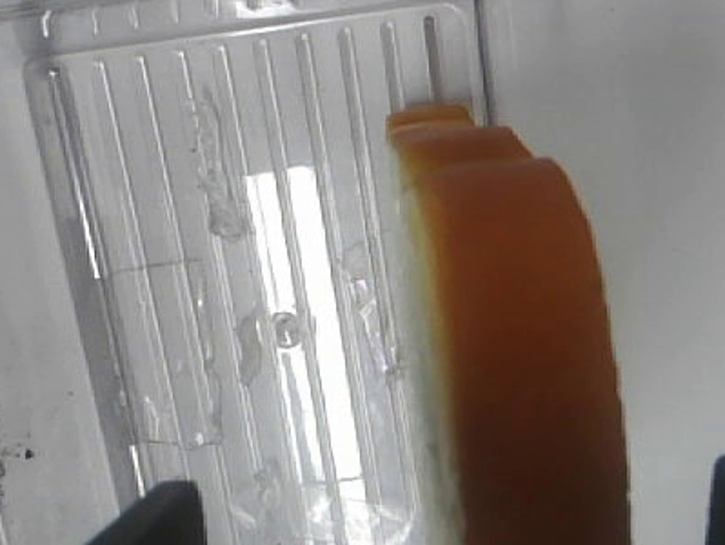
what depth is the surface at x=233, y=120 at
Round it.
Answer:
Roughly 10 inches from the viewpoint.
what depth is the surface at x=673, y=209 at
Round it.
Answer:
Roughly 9 inches from the viewpoint.
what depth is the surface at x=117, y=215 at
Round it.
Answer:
Roughly 10 inches from the viewpoint.
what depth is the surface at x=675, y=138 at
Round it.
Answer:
Roughly 9 inches from the viewpoint.
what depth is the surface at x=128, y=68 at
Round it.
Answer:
Roughly 10 inches from the viewpoint.
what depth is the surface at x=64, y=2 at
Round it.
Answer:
Roughly 8 inches from the viewpoint.
